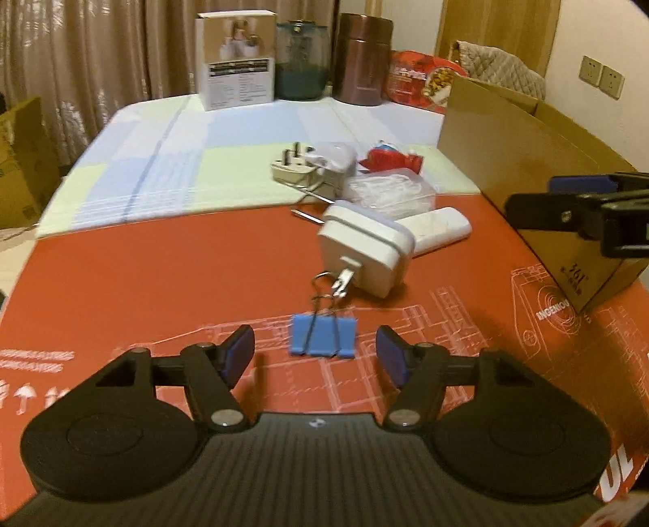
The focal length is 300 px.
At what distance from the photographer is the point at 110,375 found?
70mm

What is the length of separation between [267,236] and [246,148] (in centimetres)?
17.7

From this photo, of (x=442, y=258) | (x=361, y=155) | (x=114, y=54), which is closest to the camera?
(x=442, y=258)

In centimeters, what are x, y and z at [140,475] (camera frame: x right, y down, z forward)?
(-3.2, 4.0, 3.8)

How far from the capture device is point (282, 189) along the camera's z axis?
1.035ft

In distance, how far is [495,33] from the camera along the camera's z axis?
56.7cm

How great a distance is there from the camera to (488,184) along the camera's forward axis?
340 mm

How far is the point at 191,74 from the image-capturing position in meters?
1.12

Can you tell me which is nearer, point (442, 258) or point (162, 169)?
point (442, 258)

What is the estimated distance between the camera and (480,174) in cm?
35.1

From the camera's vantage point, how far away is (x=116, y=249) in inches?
9.31

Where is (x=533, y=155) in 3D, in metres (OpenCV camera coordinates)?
(0.234, -0.111, 0.253)

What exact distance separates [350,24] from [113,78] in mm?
1238

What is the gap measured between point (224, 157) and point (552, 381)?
0.42 m

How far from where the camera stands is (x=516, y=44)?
0.60 meters

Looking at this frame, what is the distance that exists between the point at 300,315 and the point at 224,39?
0.47 metres

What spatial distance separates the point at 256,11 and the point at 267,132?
26.7cm

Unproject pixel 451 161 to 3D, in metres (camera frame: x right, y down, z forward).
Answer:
(0.203, -0.145, 0.408)

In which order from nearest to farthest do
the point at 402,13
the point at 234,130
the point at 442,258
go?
the point at 442,258 → the point at 234,130 → the point at 402,13

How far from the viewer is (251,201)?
297 millimetres

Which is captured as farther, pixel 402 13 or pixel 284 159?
pixel 402 13

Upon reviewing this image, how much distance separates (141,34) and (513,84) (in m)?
1.45

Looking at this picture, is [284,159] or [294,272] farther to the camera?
[284,159]
